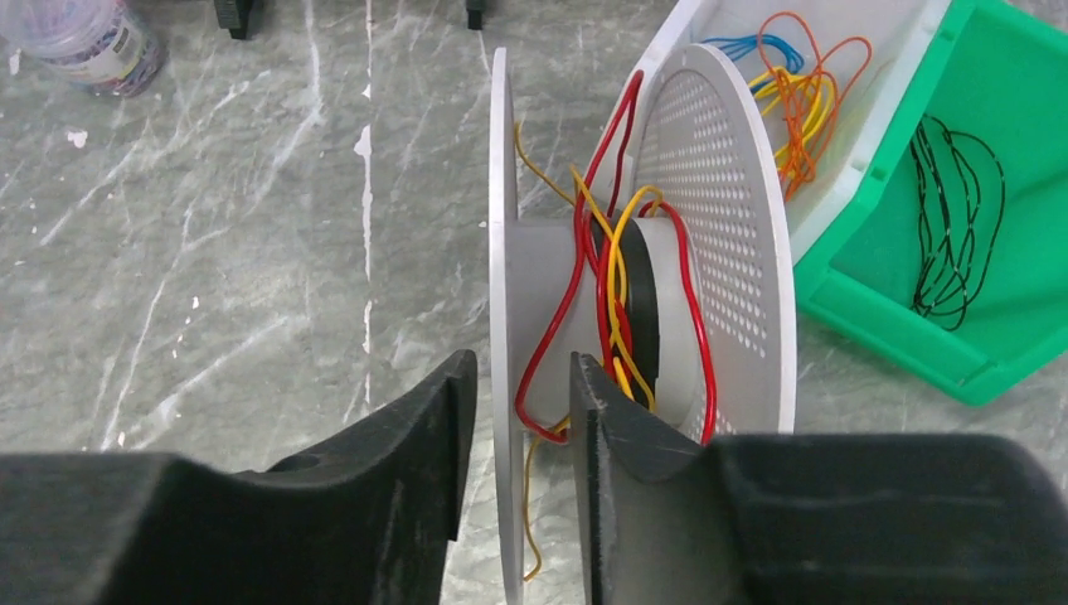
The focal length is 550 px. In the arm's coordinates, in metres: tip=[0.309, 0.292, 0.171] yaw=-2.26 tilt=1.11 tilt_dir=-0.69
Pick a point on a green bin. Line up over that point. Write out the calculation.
Green bin: at (1008, 114)
Going straight down, the gripper lands at: (522, 368)
Offset right in the image ≈ 0.278 m
Offset up in the image ≈ 0.166 m
Image right, in the arm's axes = (cos(yaw), sin(yaw)) = (cos(-2.26), sin(-2.26)) = (-0.636, -0.772)
Image up, in the arm's axes = (-sin(yaw), cos(yaw)) = (0.772, -0.636)
Move = offset right · image right + offset up · image up = 0.278 · (-0.636, -0.772) + 0.166 · (0.772, -0.636) = (-0.049, -0.320) m
Target = tip + move = (0.309, 0.292) + (-0.049, -0.320) = (0.260, -0.028) m
Distance to move = √((-0.049)² + (-0.320)²) = 0.324 m
Lined up before moving (within 0.02 m)? 0.324 ≥ 0.02, so no
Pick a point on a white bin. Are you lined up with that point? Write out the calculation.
White bin: at (882, 126)
Going straight down, the gripper lands at: (522, 368)
Offset right in the image ≈ 0.169 m
Offset up in the image ≈ 0.128 m
Image right, in the arm's axes = (cos(yaw), sin(yaw)) = (cos(-2.26), sin(-2.26)) = (-0.636, -0.772)
Image up, in the arm's axes = (-sin(yaw), cos(yaw)) = (0.772, -0.636)
Move = offset right · image right + offset up · image up = 0.169 · (-0.636, -0.772) + 0.128 · (0.772, -0.636) = (-0.009, -0.212) m
Target = tip + move = (0.309, 0.292) + (-0.009, -0.212) = (0.300, 0.080) m
Distance to move = √((-0.009)² + (-0.212)²) = 0.212 m
Lined up (within 0.02 m)? 0.212 ≥ 0.02, so no
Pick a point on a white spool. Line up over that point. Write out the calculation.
White spool: at (731, 214)
Going straight down, the gripper lands at: (522, 368)
Offset right in the image ≈ 0.056 m
Offset up in the image ≈ 0.039 m
Image right, in the arm's axes = (cos(yaw), sin(yaw)) = (cos(-2.26), sin(-2.26)) = (-0.636, -0.772)
Image up, in the arm's axes = (-sin(yaw), cos(yaw)) = (0.772, -0.636)
Move = offset right · image right + offset up · image up = 0.056 · (-0.636, -0.772) + 0.039 · (0.772, -0.636) = (-0.006, -0.068) m
Target = tip + move = (0.309, 0.292) + (-0.006, -0.068) = (0.303, 0.224) m
Distance to move = √((-0.006)² + (-0.068)²) = 0.068 m
Lined up before moving (within 0.02 m)? 0.068 ≥ 0.02, so no
